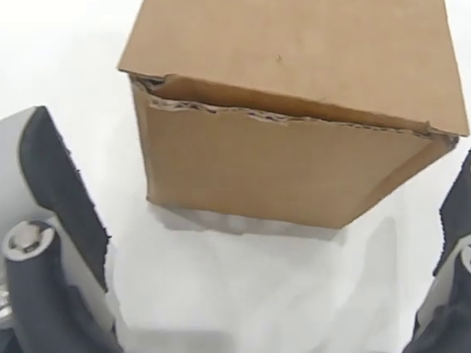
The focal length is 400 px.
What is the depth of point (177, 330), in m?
0.136
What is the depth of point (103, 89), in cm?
17.5
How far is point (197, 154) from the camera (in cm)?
11.4
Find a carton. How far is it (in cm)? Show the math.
Pixel: (293, 57)
Opposite edges: (132, 27), (464, 107)
Span in pixels = sqrt((464 - 132)^2 + (107 - 27)^2) = 342 px
True span ≈ 8.1 cm
Depth = focal length * true span / span in pixels = 400 * 8.1 / 342 = 9.5 cm
